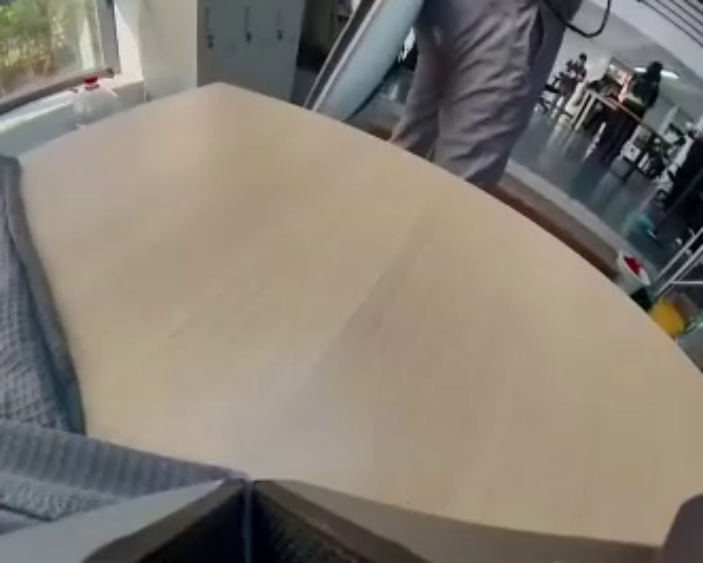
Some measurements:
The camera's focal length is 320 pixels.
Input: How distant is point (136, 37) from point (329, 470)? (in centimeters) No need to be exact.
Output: roughly 196 cm
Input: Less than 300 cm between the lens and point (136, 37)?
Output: yes
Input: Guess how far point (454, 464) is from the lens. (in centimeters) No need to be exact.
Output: roughly 15 cm
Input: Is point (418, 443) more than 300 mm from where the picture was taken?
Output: no
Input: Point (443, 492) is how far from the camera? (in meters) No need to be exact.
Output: roughly 0.14 m
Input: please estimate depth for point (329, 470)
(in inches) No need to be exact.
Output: roughly 5 in
